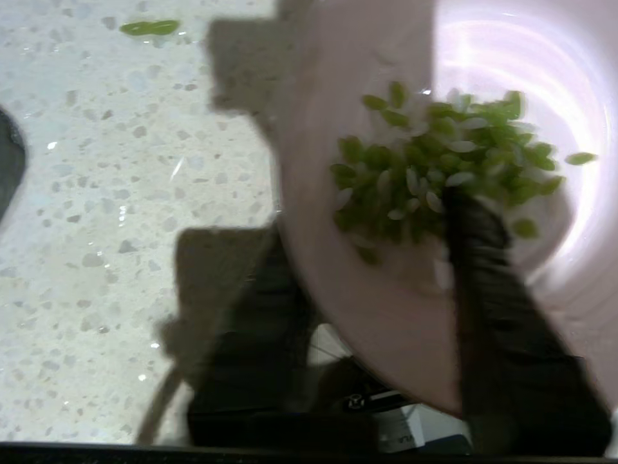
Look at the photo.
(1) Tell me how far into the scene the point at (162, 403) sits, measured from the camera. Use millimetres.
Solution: 153
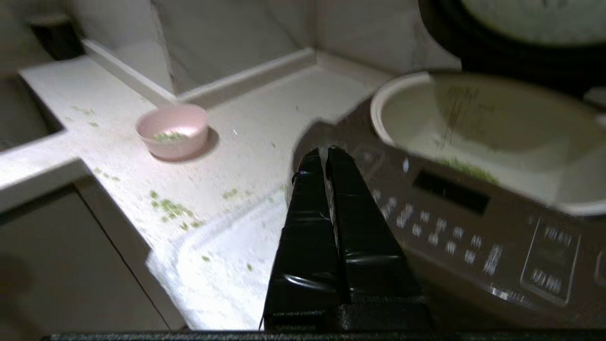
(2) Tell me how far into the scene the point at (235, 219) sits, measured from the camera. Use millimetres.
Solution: 412
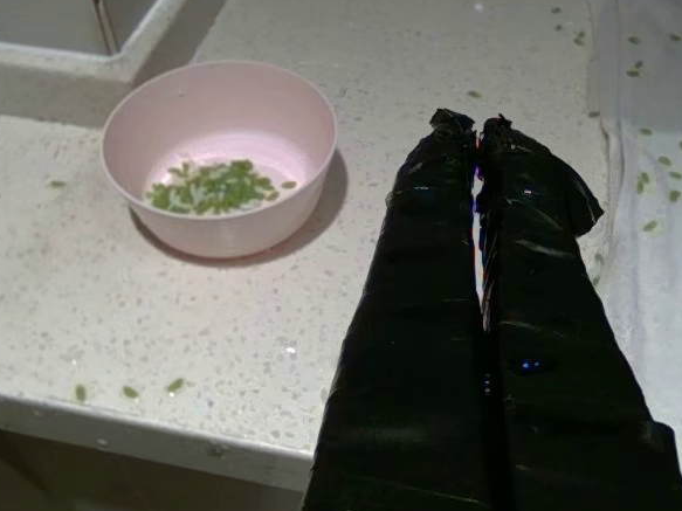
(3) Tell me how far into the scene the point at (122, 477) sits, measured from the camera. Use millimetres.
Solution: 435
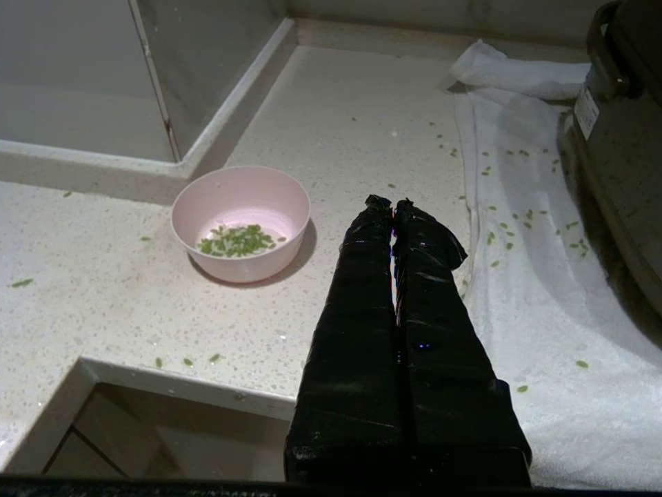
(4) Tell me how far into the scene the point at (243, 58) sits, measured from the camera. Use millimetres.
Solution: 565
